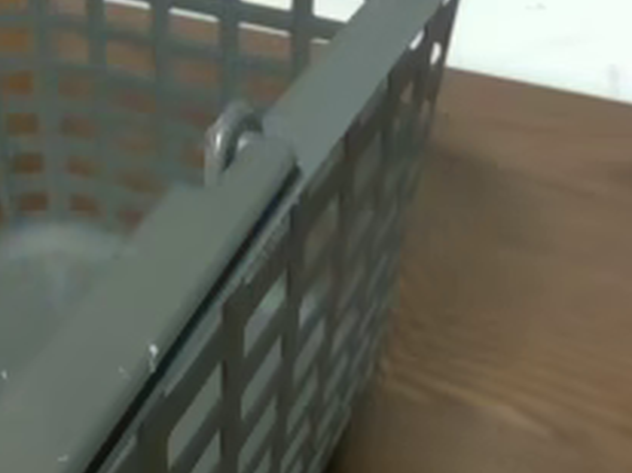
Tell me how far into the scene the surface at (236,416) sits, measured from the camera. 23cm
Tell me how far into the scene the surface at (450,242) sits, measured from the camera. 60cm
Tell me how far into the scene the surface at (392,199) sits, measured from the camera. 33cm
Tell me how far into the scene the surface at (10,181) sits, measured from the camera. 55cm
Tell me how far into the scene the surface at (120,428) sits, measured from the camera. 13cm
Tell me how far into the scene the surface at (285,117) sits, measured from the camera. 19cm
